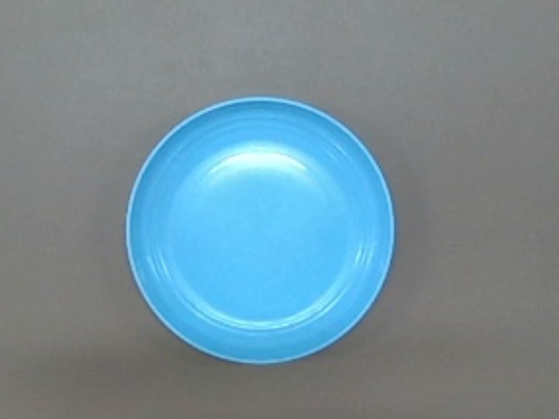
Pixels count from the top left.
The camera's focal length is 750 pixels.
The point at (x=284, y=396) is at a depth of 587 millimetres.
From the viewpoint of this photo, the point at (x=526, y=342) is 597 millimetres away.
Relative to the camera, the point at (x=264, y=49) sits at a depth of 575 millimetres.
